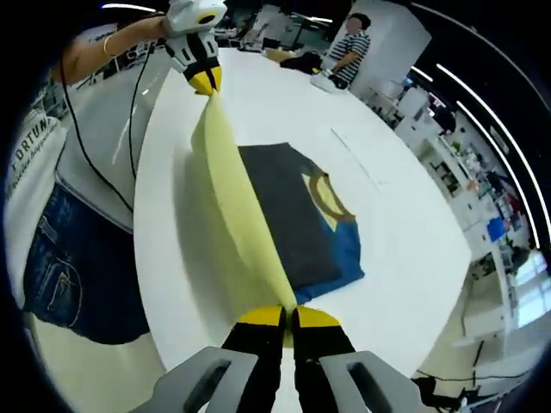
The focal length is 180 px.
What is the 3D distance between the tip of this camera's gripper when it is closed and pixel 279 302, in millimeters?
19

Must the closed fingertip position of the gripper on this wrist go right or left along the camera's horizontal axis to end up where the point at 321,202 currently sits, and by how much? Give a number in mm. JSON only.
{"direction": "right", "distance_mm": 61}

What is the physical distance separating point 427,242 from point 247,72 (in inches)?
40.30

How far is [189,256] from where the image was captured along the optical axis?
0.233 metres

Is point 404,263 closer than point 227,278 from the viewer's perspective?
No

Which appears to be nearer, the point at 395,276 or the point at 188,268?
the point at 188,268

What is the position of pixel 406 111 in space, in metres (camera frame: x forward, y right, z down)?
(1.597, 1.515, -1.341)

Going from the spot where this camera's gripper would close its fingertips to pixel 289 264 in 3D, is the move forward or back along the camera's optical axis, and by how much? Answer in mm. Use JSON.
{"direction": "forward", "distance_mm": 144}

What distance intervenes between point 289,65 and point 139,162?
1.155 metres

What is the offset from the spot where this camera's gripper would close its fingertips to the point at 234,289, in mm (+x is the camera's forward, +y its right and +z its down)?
(104, -80, 41)

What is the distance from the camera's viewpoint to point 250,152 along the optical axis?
363 millimetres

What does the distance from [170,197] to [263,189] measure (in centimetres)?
16.6

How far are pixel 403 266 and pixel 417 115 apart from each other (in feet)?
7.388

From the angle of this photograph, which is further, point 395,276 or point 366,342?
point 395,276

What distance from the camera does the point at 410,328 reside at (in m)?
0.267

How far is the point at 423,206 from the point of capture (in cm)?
50.7

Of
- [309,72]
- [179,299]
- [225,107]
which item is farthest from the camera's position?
[309,72]

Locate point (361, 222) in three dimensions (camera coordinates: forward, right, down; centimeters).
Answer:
(36.0, 16.0, 0.7)

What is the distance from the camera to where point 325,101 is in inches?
27.63

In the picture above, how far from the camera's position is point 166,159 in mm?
301

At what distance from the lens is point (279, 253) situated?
0.908 ft

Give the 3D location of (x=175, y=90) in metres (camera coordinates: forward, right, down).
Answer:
(0.447, -0.395, -0.464)

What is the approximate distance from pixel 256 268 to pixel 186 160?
0.298 metres

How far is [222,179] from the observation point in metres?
0.144

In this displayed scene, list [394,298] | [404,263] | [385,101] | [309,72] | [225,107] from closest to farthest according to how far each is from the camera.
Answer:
[394,298], [404,263], [225,107], [309,72], [385,101]

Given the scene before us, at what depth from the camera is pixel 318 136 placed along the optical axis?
49.4 cm

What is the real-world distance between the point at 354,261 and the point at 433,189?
707mm
